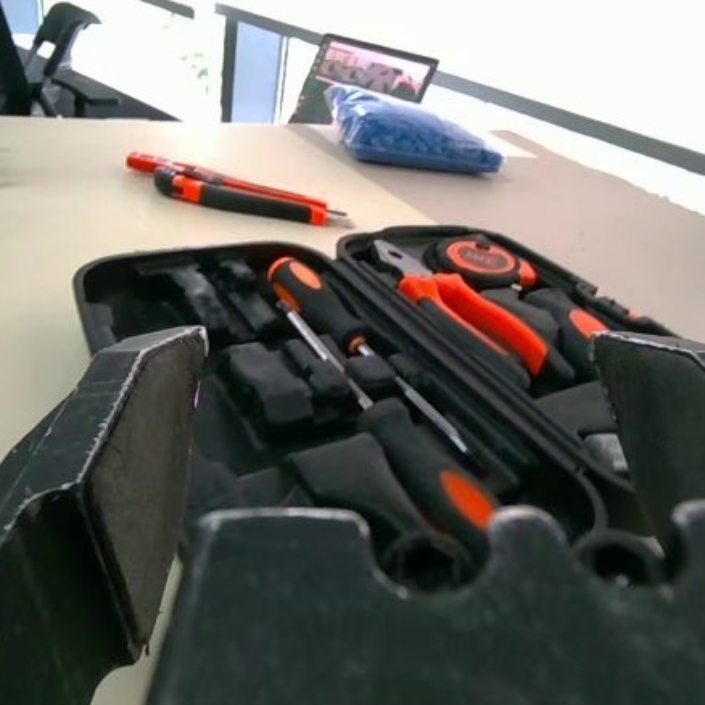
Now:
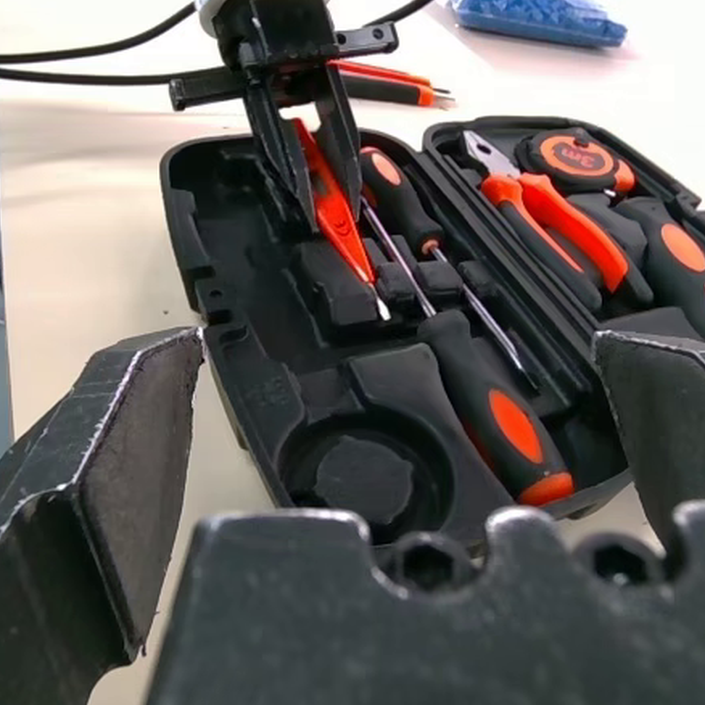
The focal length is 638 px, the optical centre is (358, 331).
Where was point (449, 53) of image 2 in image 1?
[345, 181]
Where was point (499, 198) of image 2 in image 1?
[418, 296]
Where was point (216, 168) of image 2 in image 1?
[131, 284]
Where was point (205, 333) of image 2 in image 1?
hidden
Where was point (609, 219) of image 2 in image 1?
[521, 309]
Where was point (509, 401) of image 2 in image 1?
[461, 480]
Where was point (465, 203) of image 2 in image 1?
[386, 301]
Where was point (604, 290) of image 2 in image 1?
[529, 372]
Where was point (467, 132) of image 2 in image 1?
[377, 241]
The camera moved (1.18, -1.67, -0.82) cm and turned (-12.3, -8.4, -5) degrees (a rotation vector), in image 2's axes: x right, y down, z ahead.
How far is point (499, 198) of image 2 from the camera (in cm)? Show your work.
Match in image 1: (418, 296)
Lens distortion: small
Corrected for the turn = (418, 296) rotated by (12.3, 8.4, 5) degrees = (528, 162)
Disparity in y = 162 - 198 = -36 px
Pixels from centre = 162 - 331 = -169 px
Depth = (focal length × move down - pixels from centre × move ahead) / disparity = (638 × (-1.67) - (-169) × (-0.82)) / (-36) = (-1065.46 - 138.58) / (-36) = -1204.04 / (-36) = 33.4 cm
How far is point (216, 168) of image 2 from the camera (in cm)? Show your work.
Match in image 1: (131, 284)
Lens distortion: small
Corrected for the turn = (131, 284) rotated by (12.3, 8.4, 5) degrees = (236, 131)
Disparity in y = 131 - 168 = -37 px
Pixels from centre = 131 - 331 = -200 px
Depth = (focal length × move down - pixels from centre × move ahead) / disparity = (638 × (-1.67) - (-200) × (-0.82)) / (-37) = (-1065.46 - 164) / (-37) = -1229.46 / (-37) = 33.2 cm
